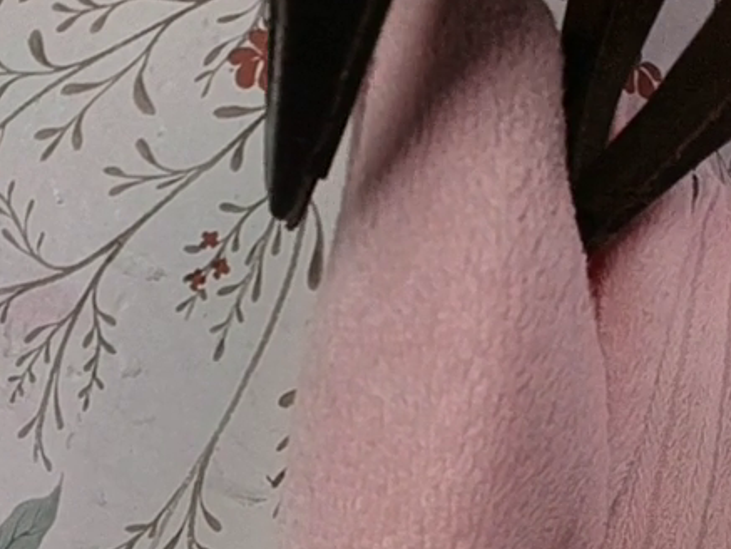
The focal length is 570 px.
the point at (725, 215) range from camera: 128 mm.
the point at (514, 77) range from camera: 83 mm.
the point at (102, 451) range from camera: 105 mm.
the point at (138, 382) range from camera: 109 mm.
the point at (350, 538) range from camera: 74 mm.
